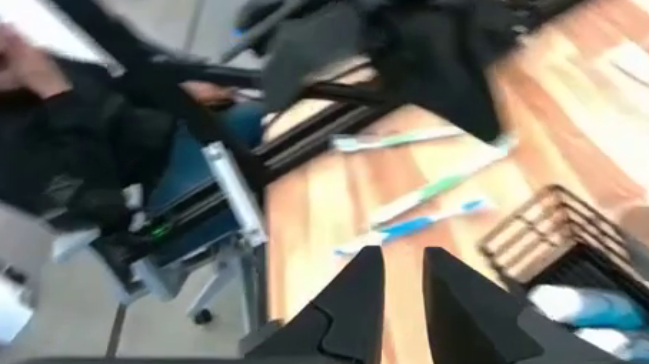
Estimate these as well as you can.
Is it the point at (43, 340) or the point at (603, 14) that's closer to the camera?
The point at (603, 14).
Estimate the camera's range to the point at (60, 349). Measure in inches.
About 94.9 in.
Need depth of the point at (428, 92) from the camera. Measure in inches.
About 9.5 in.
